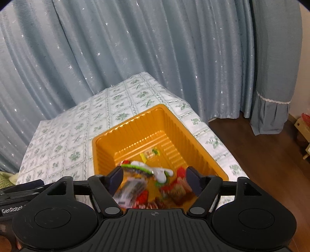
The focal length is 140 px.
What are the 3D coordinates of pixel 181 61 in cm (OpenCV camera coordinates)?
(17.3, -47.1, 85.0)

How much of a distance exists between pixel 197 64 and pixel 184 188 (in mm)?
835

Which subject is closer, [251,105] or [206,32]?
[206,32]

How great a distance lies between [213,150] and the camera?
11.91 inches

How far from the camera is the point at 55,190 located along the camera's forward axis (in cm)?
6.7

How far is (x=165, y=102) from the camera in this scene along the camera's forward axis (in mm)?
472

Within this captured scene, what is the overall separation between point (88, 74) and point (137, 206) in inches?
29.45

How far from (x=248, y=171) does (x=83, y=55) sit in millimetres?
1360

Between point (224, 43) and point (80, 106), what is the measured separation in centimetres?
106.7

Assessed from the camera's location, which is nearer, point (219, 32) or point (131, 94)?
point (131, 94)

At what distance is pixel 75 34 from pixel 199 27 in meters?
0.755

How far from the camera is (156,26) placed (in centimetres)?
68.3

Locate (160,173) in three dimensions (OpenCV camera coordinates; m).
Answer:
(0.012, 0.076, 0.276)

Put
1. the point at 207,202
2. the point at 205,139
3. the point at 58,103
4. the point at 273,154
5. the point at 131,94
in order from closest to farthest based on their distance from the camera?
the point at 207,202 → the point at 205,139 → the point at 131,94 → the point at 58,103 → the point at 273,154

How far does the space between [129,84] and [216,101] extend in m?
0.880

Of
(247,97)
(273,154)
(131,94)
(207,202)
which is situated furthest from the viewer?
(247,97)

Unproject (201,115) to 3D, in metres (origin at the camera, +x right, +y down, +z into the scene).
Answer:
(0.381, -0.152, 1.118)

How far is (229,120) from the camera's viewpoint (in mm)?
1329

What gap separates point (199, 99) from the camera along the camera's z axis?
0.995 meters

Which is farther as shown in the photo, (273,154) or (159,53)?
(273,154)

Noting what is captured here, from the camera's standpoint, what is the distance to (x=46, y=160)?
1.525ft

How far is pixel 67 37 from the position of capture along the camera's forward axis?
1.735 ft

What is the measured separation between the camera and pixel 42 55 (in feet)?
1.875
